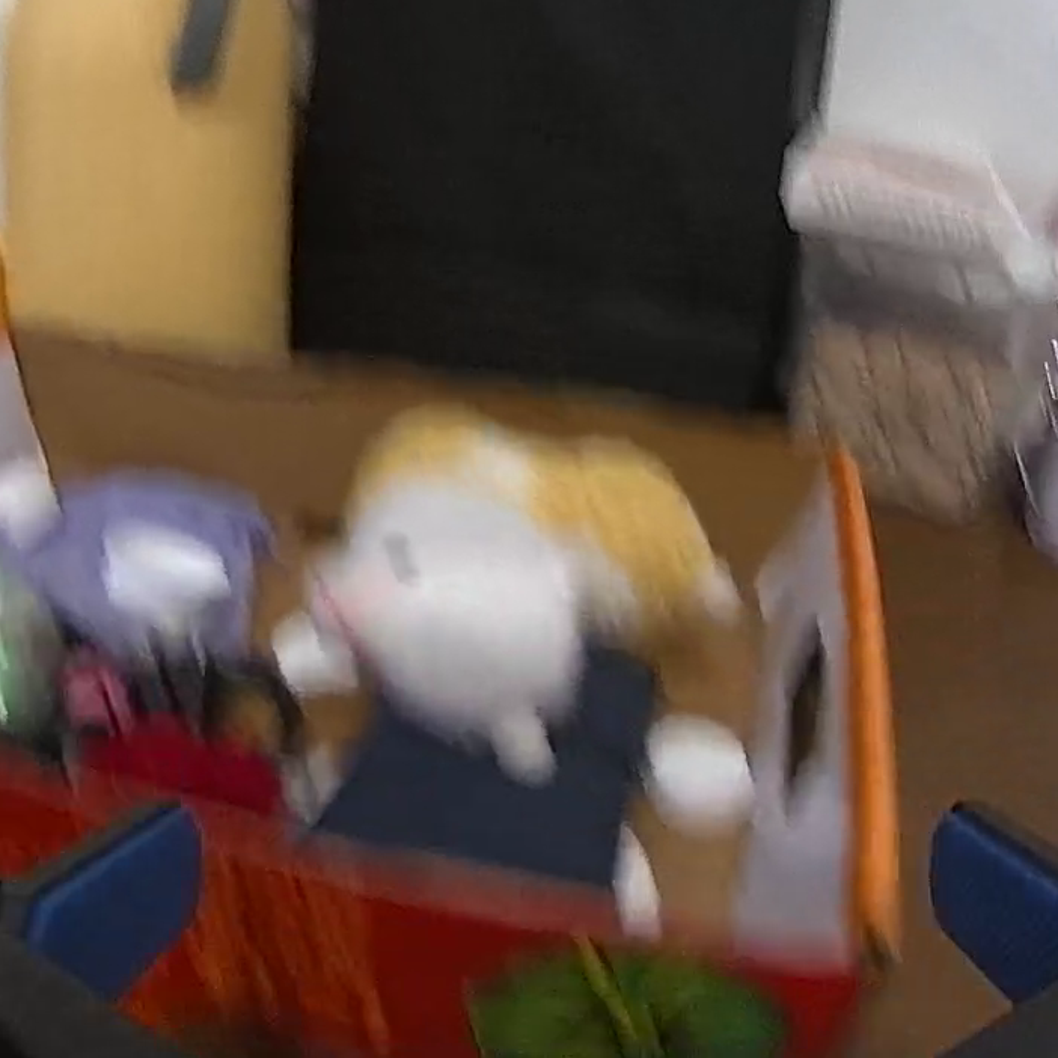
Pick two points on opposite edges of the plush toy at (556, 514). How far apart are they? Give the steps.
Real span ≈ 11.0 cm
Opposite edges: (380, 438), (738, 593)
Span in pixels = √((738 - 380)² + (593 - 438)²) = 390 px
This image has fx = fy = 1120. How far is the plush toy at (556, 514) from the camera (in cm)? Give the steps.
Depth = focal length × real span / span in pixels = 1120 × 11.0 / 390 = 31.6 cm
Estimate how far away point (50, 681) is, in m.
0.28
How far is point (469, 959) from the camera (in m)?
0.18
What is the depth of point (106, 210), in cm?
43.1
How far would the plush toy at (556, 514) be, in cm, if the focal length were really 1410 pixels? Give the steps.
Depth = focal length × real span / span in pixels = 1410 × 11.0 / 390 = 39.8 cm
